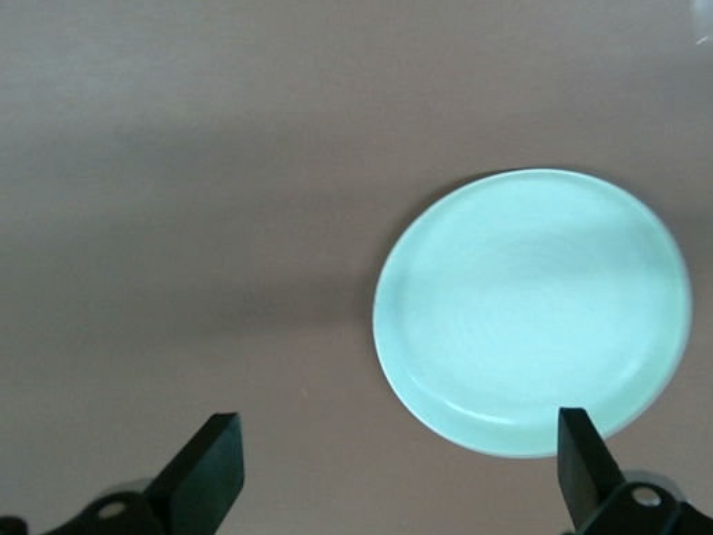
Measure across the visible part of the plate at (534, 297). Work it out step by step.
True size: about 18.9 cm
Edges: (380, 362), (681, 260)
Size in pixels = sqrt((681 - 380)^2 + (362 - 260)^2) = 318 px
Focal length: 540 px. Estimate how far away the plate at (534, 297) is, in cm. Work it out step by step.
Depth = focal length * true size / size in pixels = 540 * 18.9 / 318 = 32.1 cm
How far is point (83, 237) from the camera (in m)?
0.310
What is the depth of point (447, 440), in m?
0.353
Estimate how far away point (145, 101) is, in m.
0.290
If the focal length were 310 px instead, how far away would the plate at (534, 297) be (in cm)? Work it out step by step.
Depth = focal length * true size / size in pixels = 310 * 18.9 / 318 = 18.4 cm
